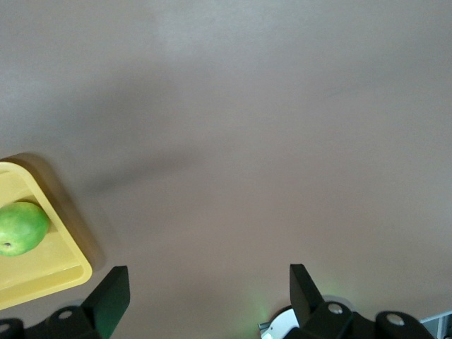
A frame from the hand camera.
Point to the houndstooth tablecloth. I don't see a houndstooth tablecloth.
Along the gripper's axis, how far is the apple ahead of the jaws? 9.8 inches
